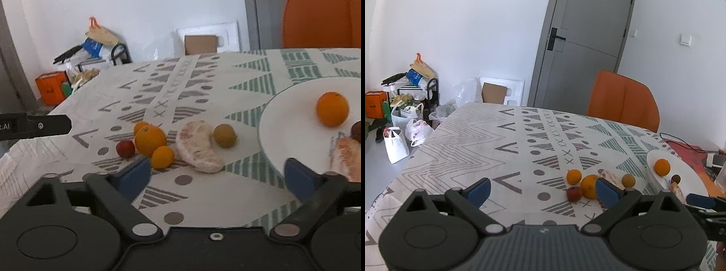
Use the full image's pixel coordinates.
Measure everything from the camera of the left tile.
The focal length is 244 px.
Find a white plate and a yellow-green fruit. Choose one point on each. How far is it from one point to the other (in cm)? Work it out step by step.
White plate: at (278, 127), depth ≈ 25.3 cm
Yellow-green fruit: at (225, 135), depth ≈ 27.2 cm
Gap across the image ≈ 5.7 cm
Depth gap = 27.2 − 25.3 = 1.9 cm
Distance = √(gap across the image² + depth gap²) = √(5.7² + 1.9²) = 6.0 cm
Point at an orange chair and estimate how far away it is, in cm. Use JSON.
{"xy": [350, 12], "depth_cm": 66.6}
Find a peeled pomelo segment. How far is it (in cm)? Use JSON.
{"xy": [349, 158], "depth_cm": 19.6}
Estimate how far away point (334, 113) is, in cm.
25.4
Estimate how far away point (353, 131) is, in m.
0.232
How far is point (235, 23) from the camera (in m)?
1.676
